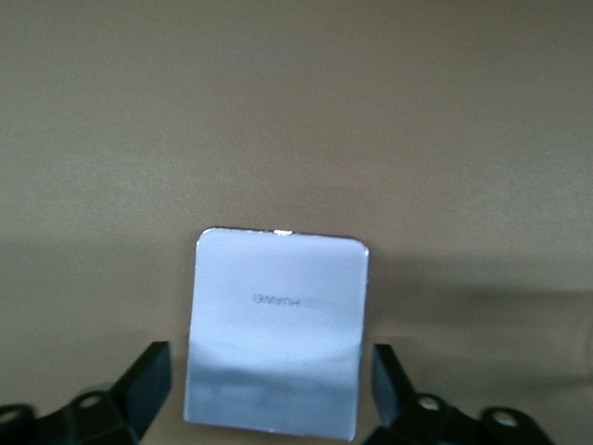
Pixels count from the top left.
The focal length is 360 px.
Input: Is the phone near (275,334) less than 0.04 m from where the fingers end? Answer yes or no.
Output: yes
